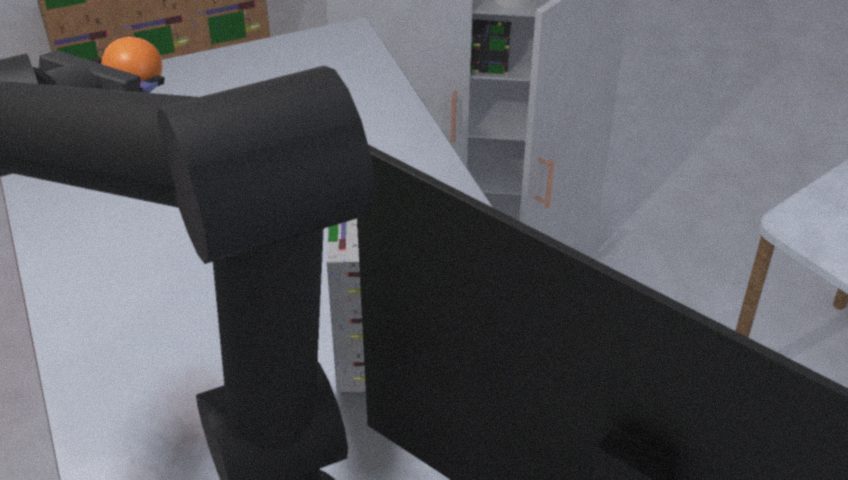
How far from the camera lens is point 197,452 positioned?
1.21 meters

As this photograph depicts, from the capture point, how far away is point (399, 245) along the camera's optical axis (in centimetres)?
93.9

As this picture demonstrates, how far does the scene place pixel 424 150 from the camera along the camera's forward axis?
5.180 feet

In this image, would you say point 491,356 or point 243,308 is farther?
point 491,356

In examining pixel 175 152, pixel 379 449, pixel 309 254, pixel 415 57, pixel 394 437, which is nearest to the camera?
pixel 175 152

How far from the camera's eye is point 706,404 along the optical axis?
0.81 meters

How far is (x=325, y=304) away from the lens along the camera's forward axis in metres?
1.36

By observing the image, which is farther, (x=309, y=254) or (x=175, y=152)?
(x=309, y=254)

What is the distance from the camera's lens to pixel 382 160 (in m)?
0.89

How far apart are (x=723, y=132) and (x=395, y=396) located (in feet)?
6.99

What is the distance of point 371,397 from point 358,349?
4.70 inches

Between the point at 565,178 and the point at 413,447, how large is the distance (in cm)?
132.8

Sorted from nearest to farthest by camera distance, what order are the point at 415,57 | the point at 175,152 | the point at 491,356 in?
the point at 175,152, the point at 491,356, the point at 415,57

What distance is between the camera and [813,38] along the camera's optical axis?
10.913 ft

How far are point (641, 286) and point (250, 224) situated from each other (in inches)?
10.93

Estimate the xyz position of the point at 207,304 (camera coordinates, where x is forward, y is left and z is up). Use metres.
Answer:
(1.365, 0.256, -0.076)

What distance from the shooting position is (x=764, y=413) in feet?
2.54

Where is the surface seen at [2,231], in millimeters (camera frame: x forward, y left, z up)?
(2721, 992, 20)

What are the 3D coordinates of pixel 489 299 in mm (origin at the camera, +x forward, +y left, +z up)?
(901, -51, -46)

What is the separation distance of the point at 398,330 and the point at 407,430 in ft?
0.44

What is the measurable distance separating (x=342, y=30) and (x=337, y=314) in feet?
2.41

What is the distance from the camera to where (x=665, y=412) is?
83.9cm

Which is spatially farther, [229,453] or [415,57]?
[415,57]
